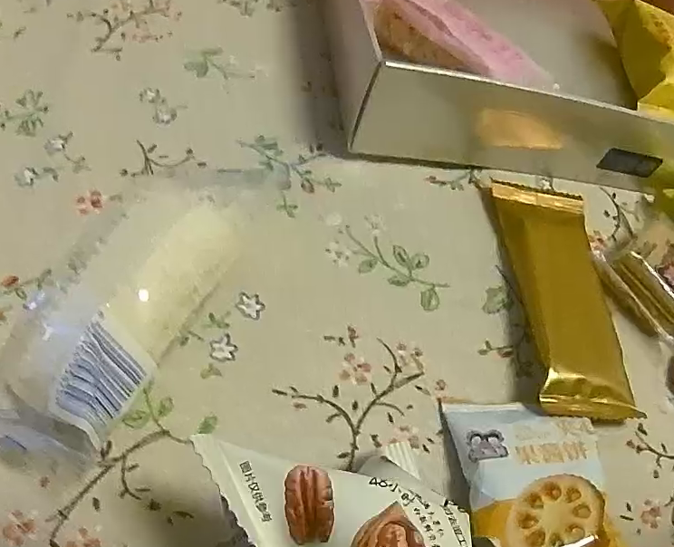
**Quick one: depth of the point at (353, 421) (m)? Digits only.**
0.207

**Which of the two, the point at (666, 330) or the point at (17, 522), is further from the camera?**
point at (666, 330)

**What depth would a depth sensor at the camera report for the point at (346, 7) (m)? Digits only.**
0.274

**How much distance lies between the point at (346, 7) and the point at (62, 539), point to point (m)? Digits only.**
0.229

